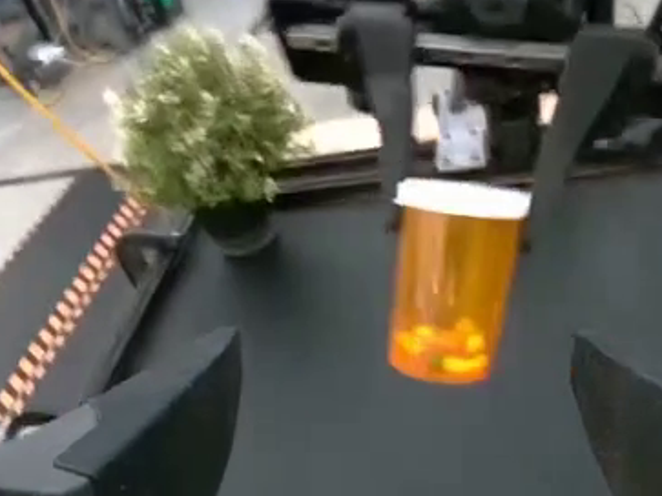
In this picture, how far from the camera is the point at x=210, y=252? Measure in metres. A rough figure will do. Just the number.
0.65

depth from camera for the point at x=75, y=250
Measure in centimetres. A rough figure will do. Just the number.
247

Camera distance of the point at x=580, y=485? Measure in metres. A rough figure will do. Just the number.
0.35

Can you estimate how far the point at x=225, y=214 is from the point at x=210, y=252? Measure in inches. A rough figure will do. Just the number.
3

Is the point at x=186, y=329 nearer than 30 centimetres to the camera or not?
no

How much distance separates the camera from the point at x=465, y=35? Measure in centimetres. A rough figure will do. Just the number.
24

